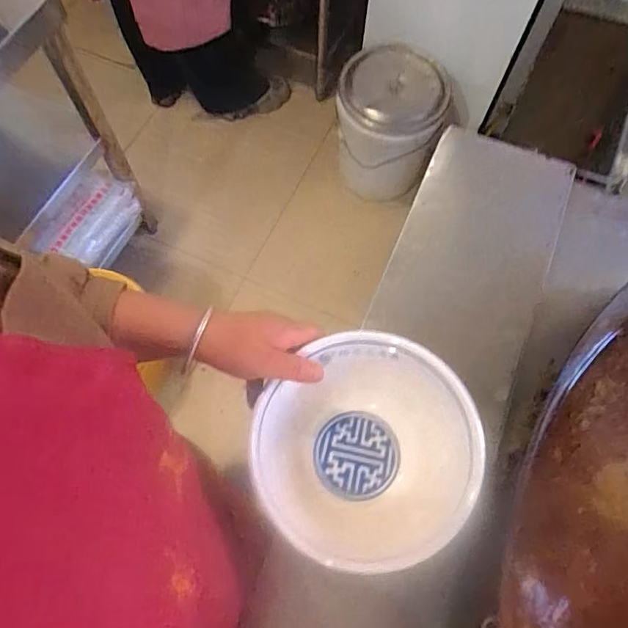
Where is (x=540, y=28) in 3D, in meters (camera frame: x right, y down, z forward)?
(0.641, -0.809, 1.412)

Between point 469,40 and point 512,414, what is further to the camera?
point 469,40

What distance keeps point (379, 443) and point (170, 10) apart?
50.11 inches

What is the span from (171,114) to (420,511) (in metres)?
1.628

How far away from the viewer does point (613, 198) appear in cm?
68.2

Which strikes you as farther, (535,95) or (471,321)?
(535,95)

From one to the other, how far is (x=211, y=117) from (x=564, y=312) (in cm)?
149.7

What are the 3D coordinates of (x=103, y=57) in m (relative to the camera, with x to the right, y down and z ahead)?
(-0.721, -0.880, 1.711)

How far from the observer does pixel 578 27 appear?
4.474 ft

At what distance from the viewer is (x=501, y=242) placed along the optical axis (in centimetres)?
60.4

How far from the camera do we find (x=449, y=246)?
61.1 cm

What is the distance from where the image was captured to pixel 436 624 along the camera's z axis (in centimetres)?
45.6

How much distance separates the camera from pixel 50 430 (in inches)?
8.58

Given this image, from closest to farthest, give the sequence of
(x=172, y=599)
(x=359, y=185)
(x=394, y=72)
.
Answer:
(x=172, y=599) < (x=394, y=72) < (x=359, y=185)

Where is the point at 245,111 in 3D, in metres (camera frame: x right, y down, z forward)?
(-0.242, -0.713, 1.758)

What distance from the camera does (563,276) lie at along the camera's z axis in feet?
1.977

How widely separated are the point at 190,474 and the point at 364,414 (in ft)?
0.757

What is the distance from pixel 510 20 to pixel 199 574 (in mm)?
1597

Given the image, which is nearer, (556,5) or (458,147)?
(458,147)

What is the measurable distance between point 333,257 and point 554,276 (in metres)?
1.045

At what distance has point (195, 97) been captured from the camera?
173.7 centimetres

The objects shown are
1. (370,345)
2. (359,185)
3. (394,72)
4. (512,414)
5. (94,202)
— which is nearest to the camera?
(370,345)

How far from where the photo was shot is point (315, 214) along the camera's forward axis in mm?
1699
